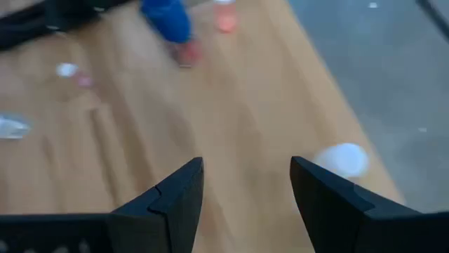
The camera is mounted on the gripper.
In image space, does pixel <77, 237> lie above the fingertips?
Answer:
no
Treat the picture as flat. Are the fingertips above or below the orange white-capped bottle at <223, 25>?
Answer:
below
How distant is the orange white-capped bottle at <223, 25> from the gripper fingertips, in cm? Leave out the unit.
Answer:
25.9
